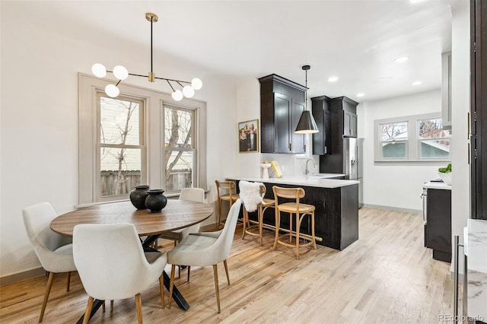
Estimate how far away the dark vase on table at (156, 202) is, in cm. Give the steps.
Edge pixels: (155, 189), (155, 212)
Physical size ≈ 22.2 cm
Size in pixels = 212 - 189 = 23 px
Focal length ≈ 230 px
Distance = focal length * physical size / size in pixels = 230 * 22.2 / 23 = 222.0 cm
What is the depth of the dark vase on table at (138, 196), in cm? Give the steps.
Edge pixels: (139, 185), (139, 209)
Physical size ≈ 24.8 cm
Size in pixels = 209 - 185 = 24 px
Distance = focal length * physical size / size in pixels = 230 * 24.8 / 24 = 237.7 cm
